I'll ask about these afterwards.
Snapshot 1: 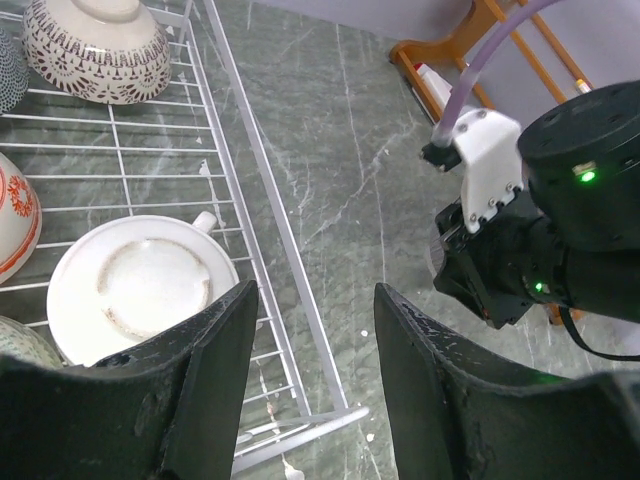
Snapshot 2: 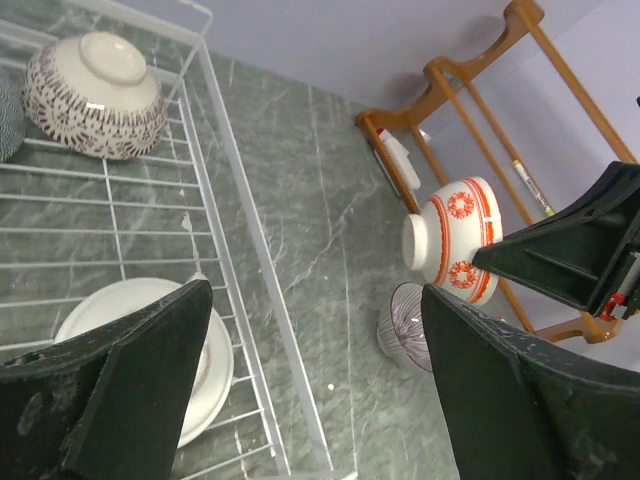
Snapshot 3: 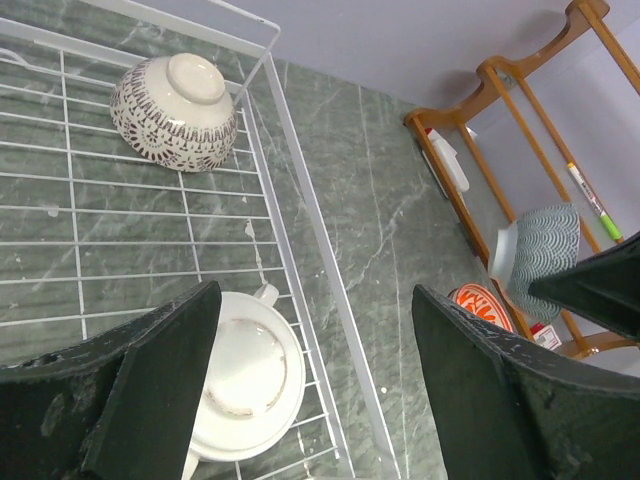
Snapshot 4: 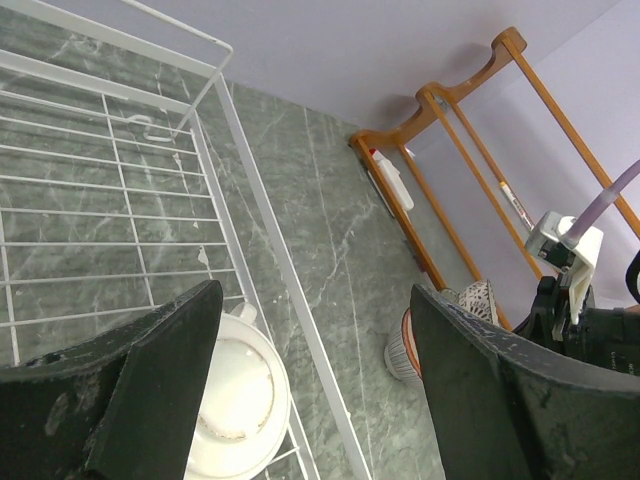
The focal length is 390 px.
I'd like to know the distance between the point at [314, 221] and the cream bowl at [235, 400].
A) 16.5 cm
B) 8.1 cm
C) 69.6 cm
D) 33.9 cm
D) 33.9 cm
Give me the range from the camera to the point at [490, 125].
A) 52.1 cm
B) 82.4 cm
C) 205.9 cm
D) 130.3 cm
B) 82.4 cm
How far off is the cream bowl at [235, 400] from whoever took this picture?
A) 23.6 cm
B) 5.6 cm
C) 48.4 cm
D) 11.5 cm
A) 23.6 cm
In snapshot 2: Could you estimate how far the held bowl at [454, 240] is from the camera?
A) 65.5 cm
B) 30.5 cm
B) 30.5 cm
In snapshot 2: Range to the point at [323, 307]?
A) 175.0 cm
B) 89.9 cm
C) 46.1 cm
C) 46.1 cm
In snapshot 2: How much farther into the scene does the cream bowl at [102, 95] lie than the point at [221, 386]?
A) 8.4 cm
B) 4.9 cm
B) 4.9 cm
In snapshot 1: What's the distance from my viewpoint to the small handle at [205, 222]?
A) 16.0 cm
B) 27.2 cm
B) 27.2 cm
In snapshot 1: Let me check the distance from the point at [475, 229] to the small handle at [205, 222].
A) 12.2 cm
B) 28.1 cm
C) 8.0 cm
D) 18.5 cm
D) 18.5 cm
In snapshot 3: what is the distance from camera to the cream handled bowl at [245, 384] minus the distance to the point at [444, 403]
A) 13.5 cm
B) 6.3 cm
A) 13.5 cm
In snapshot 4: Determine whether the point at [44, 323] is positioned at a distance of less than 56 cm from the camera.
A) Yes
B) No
A) Yes
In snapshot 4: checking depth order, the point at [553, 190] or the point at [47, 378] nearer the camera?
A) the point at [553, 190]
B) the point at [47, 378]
B) the point at [47, 378]
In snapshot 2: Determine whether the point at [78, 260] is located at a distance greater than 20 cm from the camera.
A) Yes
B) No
A) Yes
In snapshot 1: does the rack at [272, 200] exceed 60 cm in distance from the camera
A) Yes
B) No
B) No
